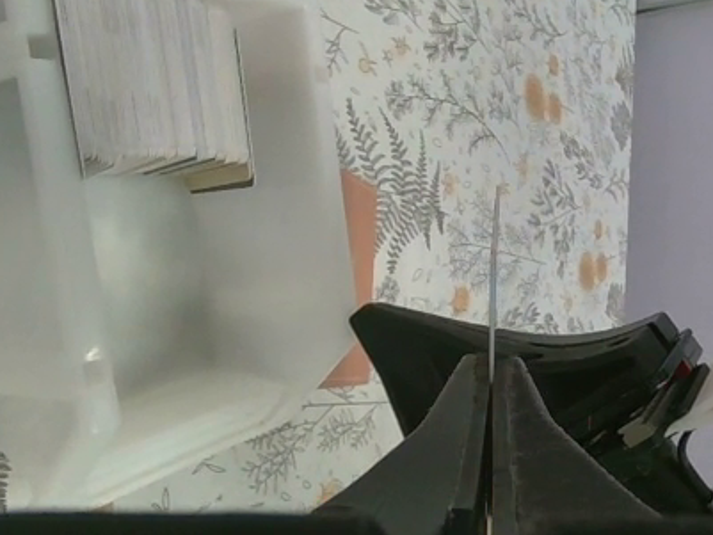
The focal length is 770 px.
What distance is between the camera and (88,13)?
0.751 feet

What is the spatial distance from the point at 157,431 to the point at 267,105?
0.424 feet

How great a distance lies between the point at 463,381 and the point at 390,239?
1.126 feet

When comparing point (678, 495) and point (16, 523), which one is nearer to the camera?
point (16, 523)

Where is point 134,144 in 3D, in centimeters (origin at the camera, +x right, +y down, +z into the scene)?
(-6.3, -3.6, 24.0)

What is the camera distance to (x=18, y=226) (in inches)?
9.13

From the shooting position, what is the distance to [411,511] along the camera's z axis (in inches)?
3.02

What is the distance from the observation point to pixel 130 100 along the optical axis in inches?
9.38

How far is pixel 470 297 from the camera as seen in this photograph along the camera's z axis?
541 mm

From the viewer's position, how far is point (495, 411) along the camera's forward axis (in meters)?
0.11

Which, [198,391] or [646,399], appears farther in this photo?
[198,391]

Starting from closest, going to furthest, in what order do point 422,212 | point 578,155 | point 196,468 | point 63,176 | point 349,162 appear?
1. point 63,176
2. point 196,468
3. point 349,162
4. point 422,212
5. point 578,155

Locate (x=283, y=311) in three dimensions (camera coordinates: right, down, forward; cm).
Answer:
(-2.8, 1.9, 33.0)

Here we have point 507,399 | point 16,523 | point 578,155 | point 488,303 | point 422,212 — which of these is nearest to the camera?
point 16,523

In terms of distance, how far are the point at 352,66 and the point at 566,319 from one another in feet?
1.10

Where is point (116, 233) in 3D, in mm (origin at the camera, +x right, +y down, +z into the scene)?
(-93, -13, 327)

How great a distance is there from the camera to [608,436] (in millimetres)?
240

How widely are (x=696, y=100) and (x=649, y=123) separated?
0.196 ft

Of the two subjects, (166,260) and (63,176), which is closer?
(63,176)

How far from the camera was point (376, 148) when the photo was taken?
0.46 metres

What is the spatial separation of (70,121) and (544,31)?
51.7 centimetres

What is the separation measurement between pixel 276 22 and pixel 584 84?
501 mm

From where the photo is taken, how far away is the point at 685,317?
0.81m
